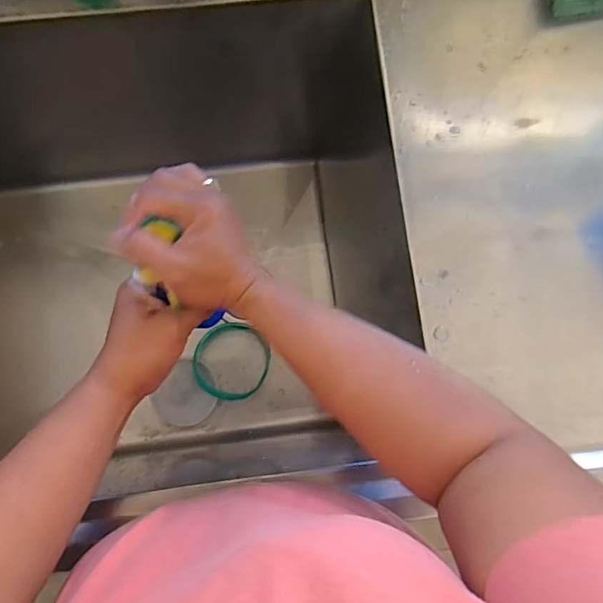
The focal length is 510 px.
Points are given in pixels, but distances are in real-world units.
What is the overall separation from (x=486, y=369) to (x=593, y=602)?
12.01 inches

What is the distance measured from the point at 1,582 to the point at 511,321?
1.511ft

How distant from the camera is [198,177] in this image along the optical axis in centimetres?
39.6

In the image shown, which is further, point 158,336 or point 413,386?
point 158,336

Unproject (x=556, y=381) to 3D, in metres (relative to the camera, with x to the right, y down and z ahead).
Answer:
(0.237, 0.077, 0.493)

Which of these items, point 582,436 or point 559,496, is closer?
point 559,496

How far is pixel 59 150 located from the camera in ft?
2.832

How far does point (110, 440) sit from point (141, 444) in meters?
0.447

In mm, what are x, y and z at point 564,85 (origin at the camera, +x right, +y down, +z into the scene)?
(266, -219, 553)

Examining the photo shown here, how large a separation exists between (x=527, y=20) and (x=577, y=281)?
0.275 m

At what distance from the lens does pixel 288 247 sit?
35.43 inches

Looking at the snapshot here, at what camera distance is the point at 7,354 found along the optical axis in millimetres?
803

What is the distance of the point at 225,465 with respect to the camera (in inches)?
31.97

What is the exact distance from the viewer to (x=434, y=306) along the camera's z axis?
492 mm

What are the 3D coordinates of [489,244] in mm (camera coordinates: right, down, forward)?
(178, -53, 506)

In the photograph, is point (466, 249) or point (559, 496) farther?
point (466, 249)

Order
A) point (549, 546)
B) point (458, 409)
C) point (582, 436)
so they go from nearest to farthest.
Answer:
point (549, 546) < point (458, 409) < point (582, 436)

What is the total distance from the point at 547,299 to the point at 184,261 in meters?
0.348

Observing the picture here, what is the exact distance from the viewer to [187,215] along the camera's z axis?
355 mm

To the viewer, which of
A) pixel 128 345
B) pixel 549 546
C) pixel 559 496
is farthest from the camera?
pixel 128 345

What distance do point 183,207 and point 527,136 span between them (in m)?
0.365

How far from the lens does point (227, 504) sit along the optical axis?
348mm

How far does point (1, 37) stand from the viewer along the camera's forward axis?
706mm
